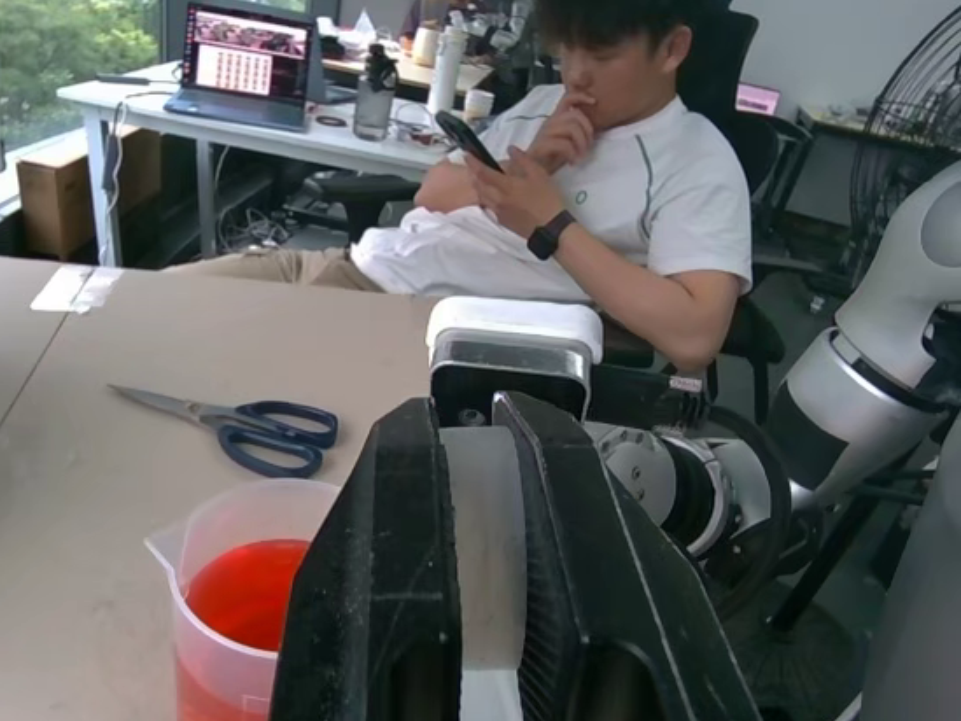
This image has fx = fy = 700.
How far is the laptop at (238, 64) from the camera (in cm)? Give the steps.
Real size ≈ 28.8 cm
Edge pixels: (184, 57), (307, 75)
Size in pixels = √((307 - 184)² + (75 - 57)²) = 124 px
Depth = focal length · real size / size in pixels = 700 · 28.8 / 124 = 162.6 cm
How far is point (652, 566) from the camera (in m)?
0.06
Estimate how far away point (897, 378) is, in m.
0.31
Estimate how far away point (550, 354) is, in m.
0.17
